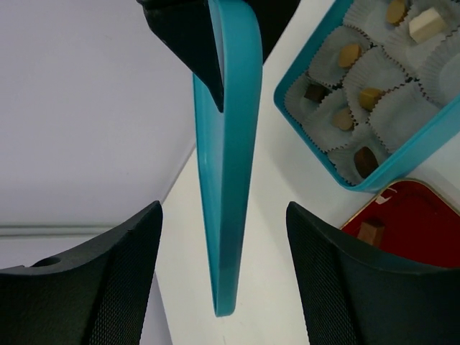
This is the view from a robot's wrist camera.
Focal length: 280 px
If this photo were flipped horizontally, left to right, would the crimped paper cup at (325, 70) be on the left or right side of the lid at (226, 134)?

left

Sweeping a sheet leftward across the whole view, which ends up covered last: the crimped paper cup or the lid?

the lid

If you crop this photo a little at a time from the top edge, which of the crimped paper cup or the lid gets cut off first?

the crimped paper cup

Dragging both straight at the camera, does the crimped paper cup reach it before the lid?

no

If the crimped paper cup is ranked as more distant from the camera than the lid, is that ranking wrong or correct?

correct

